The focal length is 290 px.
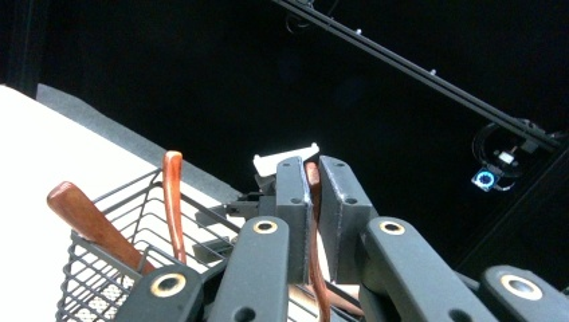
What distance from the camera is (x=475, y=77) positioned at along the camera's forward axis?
3.485 feet

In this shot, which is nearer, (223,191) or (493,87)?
(493,87)

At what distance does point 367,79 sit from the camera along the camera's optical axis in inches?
45.12

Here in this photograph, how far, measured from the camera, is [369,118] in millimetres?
1207

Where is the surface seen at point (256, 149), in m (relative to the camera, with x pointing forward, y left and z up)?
(1.377, 0.129, 0.055)

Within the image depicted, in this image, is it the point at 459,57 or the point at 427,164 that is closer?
the point at 459,57

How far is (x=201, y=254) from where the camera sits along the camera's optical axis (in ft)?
0.998

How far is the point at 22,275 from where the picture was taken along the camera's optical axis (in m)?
0.251

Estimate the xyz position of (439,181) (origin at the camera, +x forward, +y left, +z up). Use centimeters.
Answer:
(125.4, -67.0, -8.9)

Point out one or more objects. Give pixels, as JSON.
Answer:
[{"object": "basket", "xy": [94, 275]}, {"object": "thin wooden utensil handle", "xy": [312, 180]}]

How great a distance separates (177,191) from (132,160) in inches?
11.01

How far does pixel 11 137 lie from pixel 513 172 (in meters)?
1.508

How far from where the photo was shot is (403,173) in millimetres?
1270

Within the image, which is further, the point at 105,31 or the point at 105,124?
the point at 105,124

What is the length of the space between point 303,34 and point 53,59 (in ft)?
4.019

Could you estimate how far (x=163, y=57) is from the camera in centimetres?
128.9

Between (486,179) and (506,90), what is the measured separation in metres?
0.364

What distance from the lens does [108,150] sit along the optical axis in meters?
0.453
